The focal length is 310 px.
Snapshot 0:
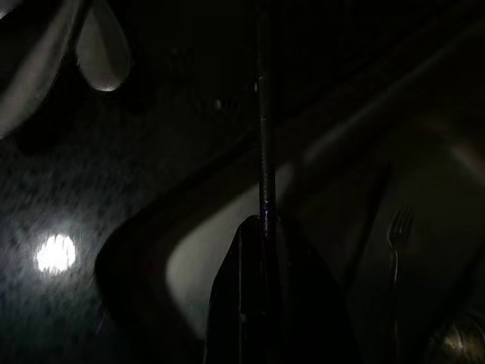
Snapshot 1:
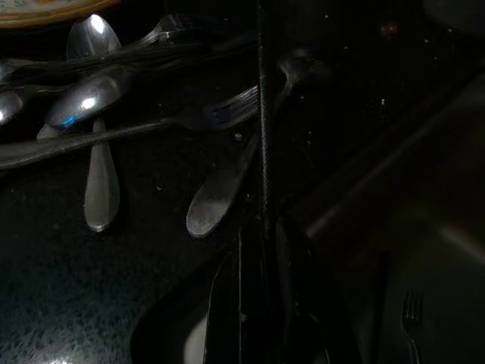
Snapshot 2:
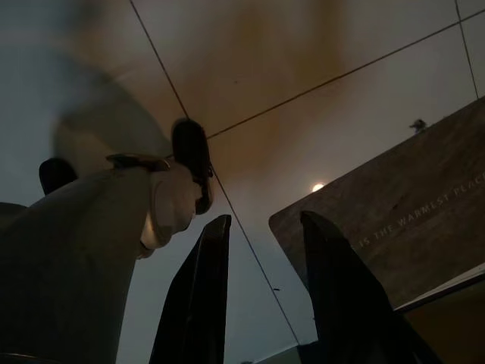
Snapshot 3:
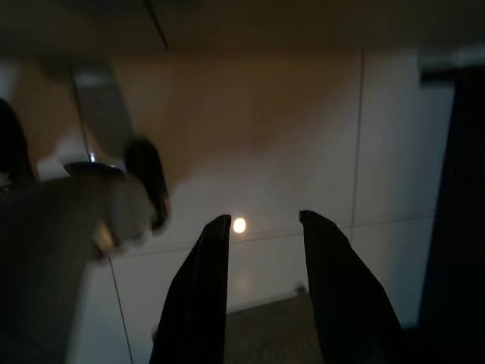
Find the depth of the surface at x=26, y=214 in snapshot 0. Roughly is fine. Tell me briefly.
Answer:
Looks like 5 inches.
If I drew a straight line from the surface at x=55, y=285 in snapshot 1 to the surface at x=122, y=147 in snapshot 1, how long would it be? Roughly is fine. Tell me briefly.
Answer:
Estimated: 3 inches.
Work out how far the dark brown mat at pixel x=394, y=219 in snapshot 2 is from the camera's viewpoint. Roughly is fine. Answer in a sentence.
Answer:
The camera is 25 inches from the dark brown mat at pixel x=394, y=219 in snapshot 2.
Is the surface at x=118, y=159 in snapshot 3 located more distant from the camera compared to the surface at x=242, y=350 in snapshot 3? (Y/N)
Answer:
N
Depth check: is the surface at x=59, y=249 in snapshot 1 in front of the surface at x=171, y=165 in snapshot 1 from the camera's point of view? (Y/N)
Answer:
Y
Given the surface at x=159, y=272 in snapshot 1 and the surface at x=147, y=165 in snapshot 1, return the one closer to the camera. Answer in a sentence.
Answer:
It's the surface at x=159, y=272 in snapshot 1.
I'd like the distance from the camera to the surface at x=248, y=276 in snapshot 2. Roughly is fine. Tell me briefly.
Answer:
Depth: 26 inches.
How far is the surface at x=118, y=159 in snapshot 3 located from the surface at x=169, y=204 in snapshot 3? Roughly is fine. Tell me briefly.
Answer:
Roughly 5 inches in a straight line.
